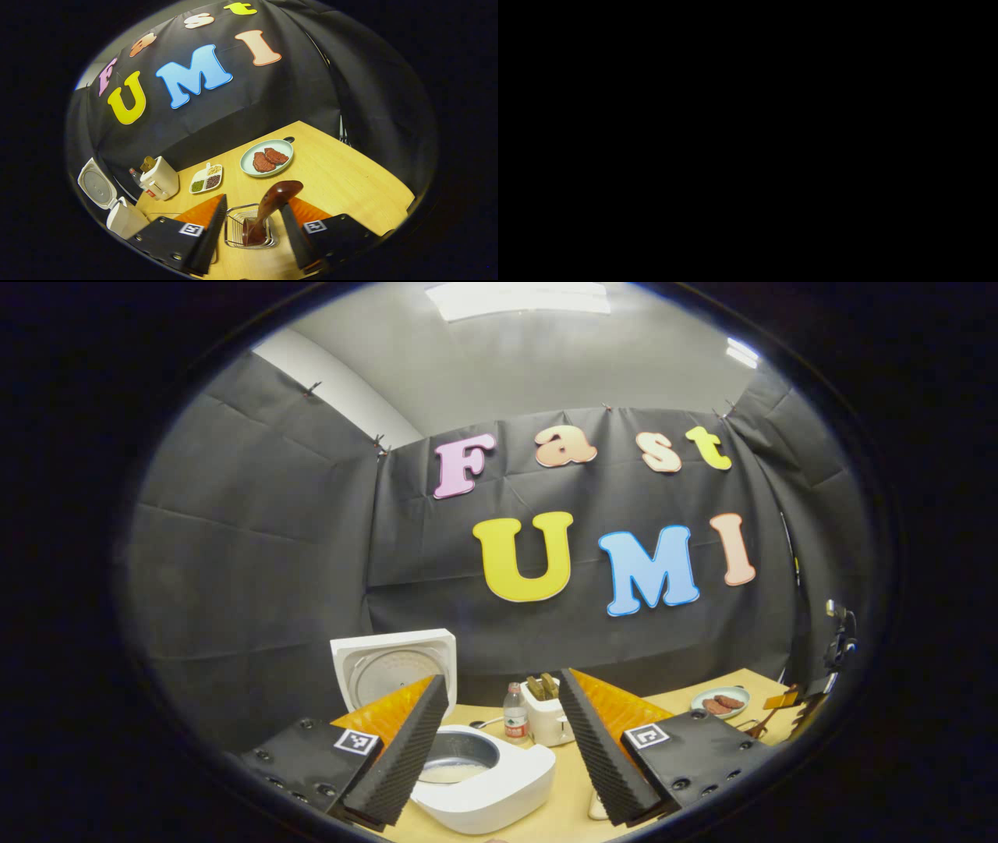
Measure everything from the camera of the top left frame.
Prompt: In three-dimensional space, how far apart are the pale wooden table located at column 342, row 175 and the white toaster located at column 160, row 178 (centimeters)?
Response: 64.8

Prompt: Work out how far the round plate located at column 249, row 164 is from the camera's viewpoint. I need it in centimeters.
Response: 46.5

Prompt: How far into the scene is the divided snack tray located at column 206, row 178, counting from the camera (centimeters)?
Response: 48.1

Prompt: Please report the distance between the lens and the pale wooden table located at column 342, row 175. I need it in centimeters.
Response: 25.5

